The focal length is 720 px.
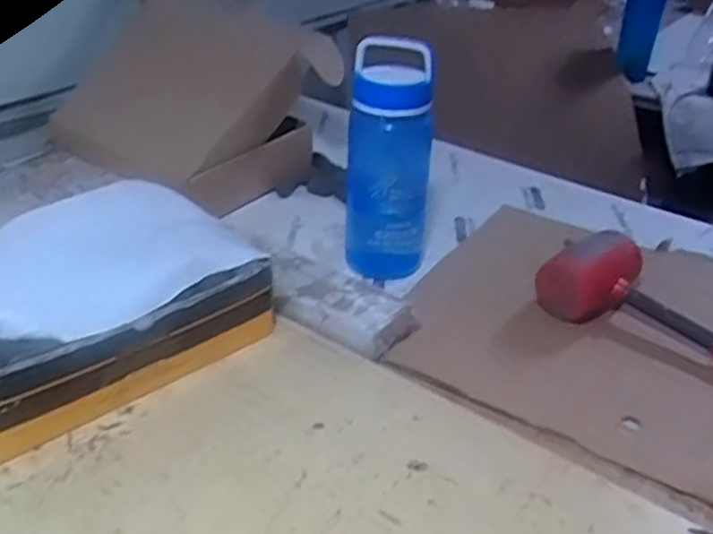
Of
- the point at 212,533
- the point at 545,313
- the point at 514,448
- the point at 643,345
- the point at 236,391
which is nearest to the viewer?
the point at 212,533

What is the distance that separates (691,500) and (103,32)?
1.126m

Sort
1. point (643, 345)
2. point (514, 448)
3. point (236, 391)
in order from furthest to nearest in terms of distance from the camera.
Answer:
point (643, 345)
point (236, 391)
point (514, 448)

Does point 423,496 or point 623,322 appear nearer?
point 423,496

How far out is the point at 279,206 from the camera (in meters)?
1.100

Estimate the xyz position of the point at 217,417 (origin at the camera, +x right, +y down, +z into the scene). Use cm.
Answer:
(-13.6, 14.7, 70.2)

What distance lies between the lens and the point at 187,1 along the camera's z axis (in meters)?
1.256

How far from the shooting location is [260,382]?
0.749 metres

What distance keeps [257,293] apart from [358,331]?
11.7 cm

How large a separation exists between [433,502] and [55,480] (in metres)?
0.324

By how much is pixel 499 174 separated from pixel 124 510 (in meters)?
0.880

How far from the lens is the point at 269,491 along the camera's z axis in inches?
24.49

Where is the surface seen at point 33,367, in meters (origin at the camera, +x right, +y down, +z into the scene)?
(-0.274, 0.086, 0.611)

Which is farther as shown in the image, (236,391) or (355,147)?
(355,147)

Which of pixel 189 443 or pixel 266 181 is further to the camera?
pixel 266 181

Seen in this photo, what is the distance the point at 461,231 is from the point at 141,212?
0.476m

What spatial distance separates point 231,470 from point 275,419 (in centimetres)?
7.3

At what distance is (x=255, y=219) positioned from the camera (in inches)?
40.79

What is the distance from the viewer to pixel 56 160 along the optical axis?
1127 millimetres

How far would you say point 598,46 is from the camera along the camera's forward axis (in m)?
1.897

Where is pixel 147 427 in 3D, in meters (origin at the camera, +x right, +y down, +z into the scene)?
(-0.199, 0.153, 0.686)

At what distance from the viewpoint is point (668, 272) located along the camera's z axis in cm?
113.9

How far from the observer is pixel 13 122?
1180 millimetres
